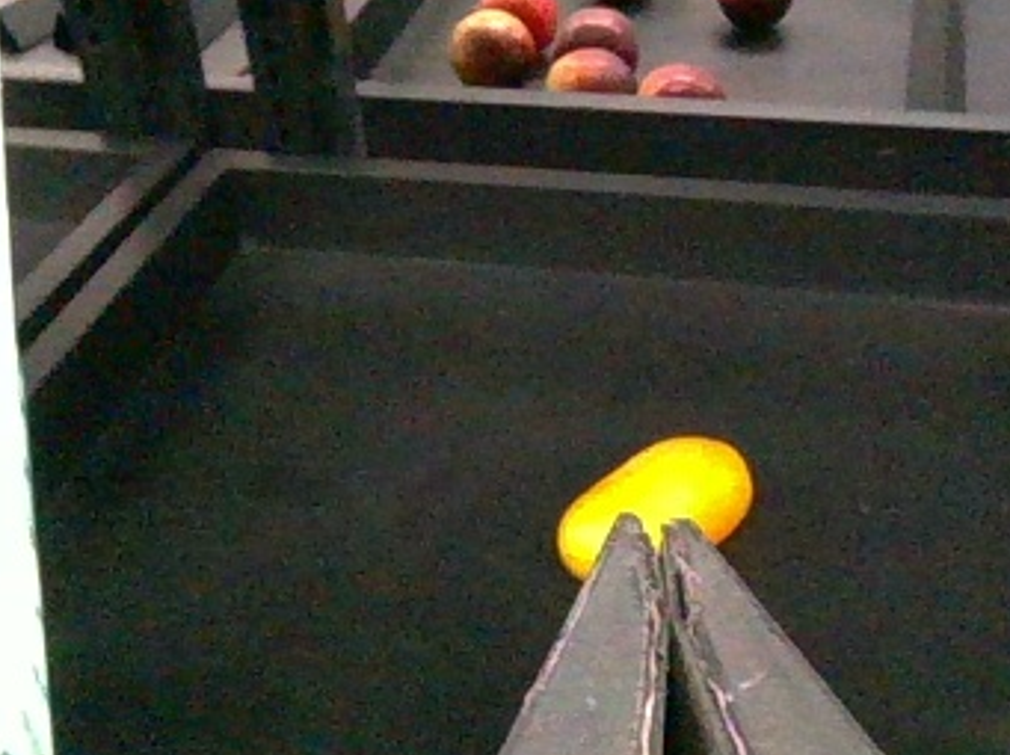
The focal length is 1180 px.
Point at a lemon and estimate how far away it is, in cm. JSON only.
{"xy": [691, 475], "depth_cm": 63.9}
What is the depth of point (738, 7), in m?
1.193
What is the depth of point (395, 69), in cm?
113.6
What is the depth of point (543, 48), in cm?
112.6
